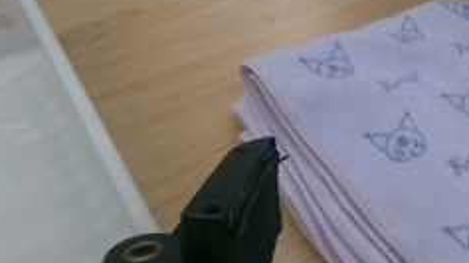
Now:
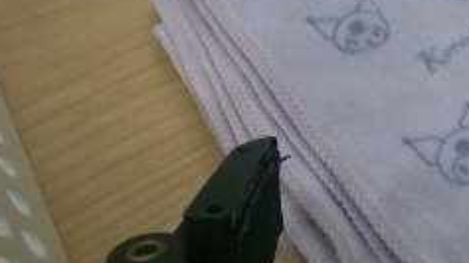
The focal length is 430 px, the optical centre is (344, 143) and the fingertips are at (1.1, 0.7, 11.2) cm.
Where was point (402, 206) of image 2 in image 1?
out of view
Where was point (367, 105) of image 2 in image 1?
[416, 202]
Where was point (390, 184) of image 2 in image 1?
[439, 262]
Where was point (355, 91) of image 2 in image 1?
[406, 192]
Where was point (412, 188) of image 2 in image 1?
out of view
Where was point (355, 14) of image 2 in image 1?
[399, 130]
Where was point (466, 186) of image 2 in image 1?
out of view
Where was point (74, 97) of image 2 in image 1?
[178, 189]
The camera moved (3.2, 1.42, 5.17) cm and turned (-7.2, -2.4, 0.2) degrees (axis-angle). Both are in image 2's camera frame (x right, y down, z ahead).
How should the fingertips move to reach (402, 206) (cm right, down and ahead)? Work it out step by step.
Same point in image 1: out of view, so can't triangulate
Depth ≈ 11.7 cm
Right of the camera = (x - centre x) · depth / focal length = (402 - 344) · 11.7 / 430 = 1.6 cm
Down from the camera = (y - centre y) · depth / focal length = (206 - 143) · 11.7 / 430 = 1.7 cm
Offset = (right, down, depth) - fingertips = (1.6, 1.7, 11.7) - (1.1, 0.7, 11.2) = (0.5, 1.0, 0.5) cm
Between the fingers? maybe
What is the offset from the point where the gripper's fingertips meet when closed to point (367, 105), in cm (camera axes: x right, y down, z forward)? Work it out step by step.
Same point in image 1: (416, 202)
Lens distortion: small
With the camera's turn undone = (416, 202) rotated by (7.2, 2.4, -0.2) degrees = (434, 148)
Parallax in x = 434 - 367 = 67 px
Pixels from centre = 434 - 344 = 90 px
Depth = (focal length · move right - pixels from centre · move ahead) / parallax = (430 · 3.2 - 90 · 5.17) / 67 = (1376 - 465.3) / 67 = 910.7 / 67 = 13.6 cm
Right of the camera = (x - centre x) · depth / focal length = (367 - 344) · 13.6 / 430 = 0.7 cm
Down from the camera = (y - centre y) · depth / focal length = (105 - 143) · 13.6 / 430 = -1.2 cm
Offset = (right, down, depth) - fingertips = (0.7, -1.2, 13.6) - (1.1, 0.7, 11.2) = (-0.4, -1.9, 2.4) cm
Between the fingers? no
